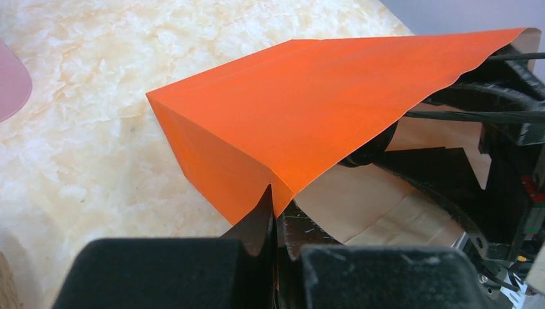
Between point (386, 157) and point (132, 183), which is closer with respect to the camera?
point (386, 157)

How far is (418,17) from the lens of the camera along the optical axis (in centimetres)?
60.6

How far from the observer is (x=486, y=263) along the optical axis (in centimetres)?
42.1

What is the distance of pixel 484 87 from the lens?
153mm

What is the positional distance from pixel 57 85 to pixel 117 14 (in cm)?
13.9

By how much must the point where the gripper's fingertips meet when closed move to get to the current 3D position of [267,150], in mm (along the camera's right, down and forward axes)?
(-5, -21, -13)

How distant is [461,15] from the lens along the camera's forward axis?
0.56 metres

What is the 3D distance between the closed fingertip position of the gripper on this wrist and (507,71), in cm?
14.3

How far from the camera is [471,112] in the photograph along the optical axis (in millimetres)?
152

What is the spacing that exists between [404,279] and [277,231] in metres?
0.06

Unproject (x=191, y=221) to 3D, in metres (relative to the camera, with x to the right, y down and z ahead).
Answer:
(-0.104, 0.081, 0.337)

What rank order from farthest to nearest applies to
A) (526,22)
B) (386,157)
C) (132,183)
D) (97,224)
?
1. (526,22)
2. (132,183)
3. (97,224)
4. (386,157)

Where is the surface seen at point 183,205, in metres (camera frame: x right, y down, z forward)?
(-0.115, 0.062, 0.341)

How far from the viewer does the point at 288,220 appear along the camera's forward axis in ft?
0.31

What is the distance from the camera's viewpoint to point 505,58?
0.15 meters

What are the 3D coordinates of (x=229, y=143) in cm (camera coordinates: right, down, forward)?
(-2.6, -0.6, 15.1)

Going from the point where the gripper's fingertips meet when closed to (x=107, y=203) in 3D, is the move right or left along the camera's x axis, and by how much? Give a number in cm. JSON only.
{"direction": "left", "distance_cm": 19.6}

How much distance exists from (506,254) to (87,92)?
0.46 meters

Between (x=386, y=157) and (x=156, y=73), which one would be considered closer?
(x=386, y=157)

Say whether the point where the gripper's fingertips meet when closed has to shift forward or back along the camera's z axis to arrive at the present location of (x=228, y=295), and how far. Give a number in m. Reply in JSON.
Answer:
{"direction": "back", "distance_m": 0.117}

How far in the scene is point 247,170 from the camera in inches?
5.69

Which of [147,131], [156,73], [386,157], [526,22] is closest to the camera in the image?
[386,157]

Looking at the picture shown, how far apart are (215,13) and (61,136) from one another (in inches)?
11.47

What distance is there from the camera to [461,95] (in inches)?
6.64

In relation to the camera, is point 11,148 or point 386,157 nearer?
point 386,157

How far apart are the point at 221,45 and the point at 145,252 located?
45.0 centimetres

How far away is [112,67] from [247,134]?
0.32 m
